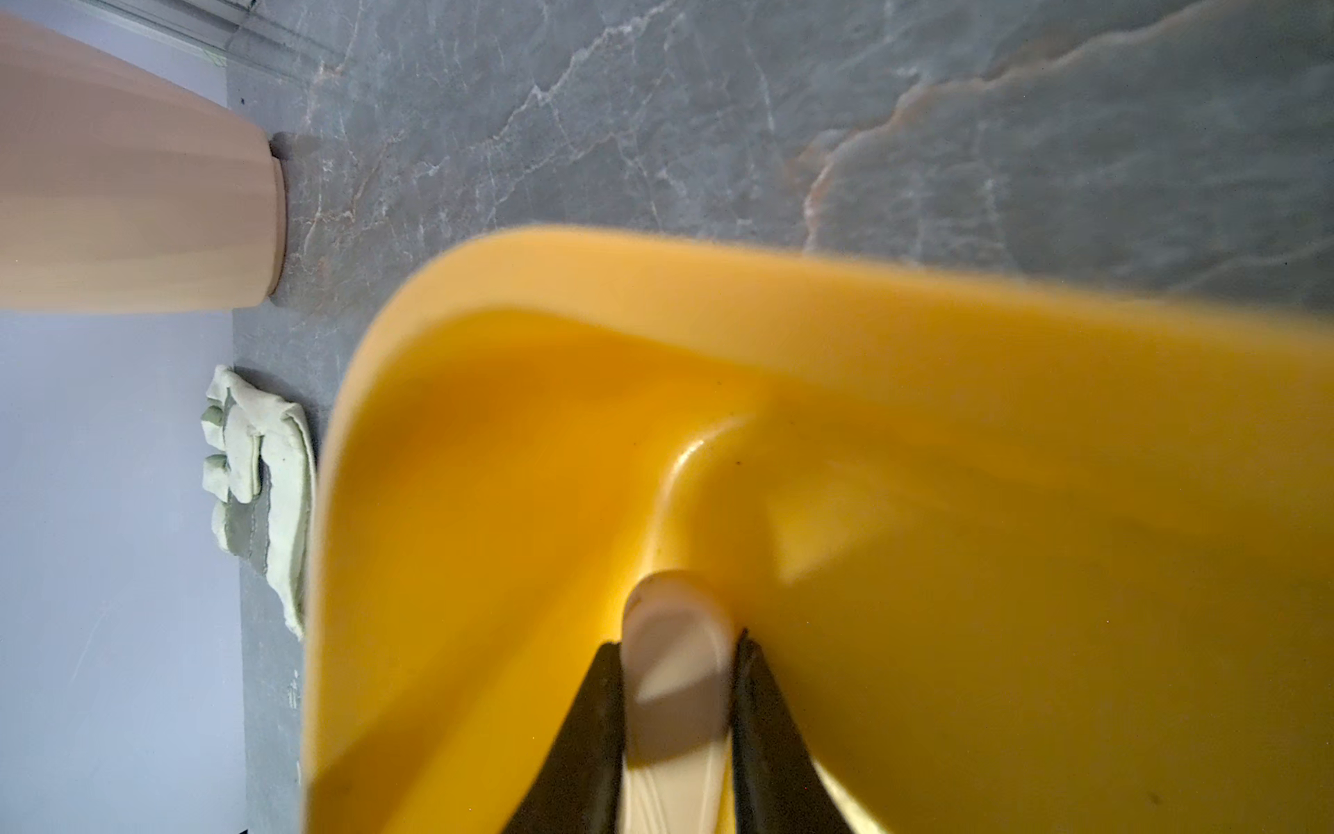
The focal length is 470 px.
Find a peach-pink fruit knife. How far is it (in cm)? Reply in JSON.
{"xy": [672, 652], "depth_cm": 7.9}
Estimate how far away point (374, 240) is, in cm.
19.6
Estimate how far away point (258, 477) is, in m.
0.315
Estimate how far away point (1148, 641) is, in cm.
6.0
